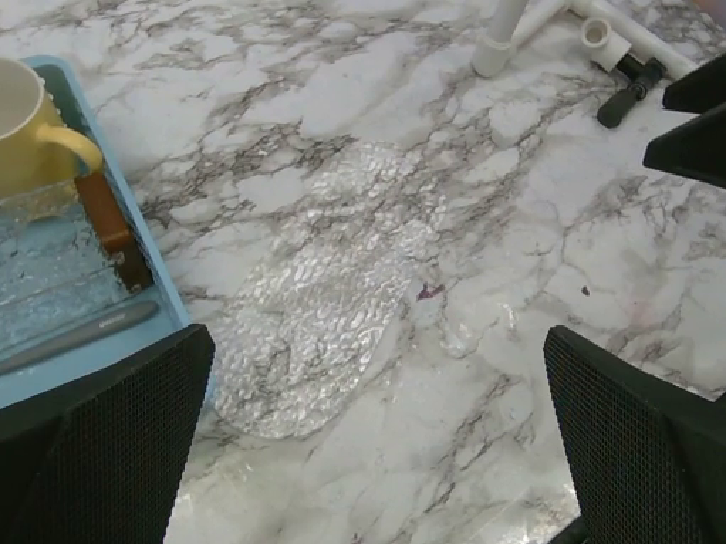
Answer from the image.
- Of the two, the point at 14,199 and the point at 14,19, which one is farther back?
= point at 14,19
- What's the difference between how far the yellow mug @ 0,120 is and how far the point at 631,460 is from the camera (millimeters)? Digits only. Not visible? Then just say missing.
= 312
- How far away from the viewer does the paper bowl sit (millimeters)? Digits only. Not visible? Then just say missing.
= missing
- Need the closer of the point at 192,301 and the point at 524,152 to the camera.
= point at 192,301
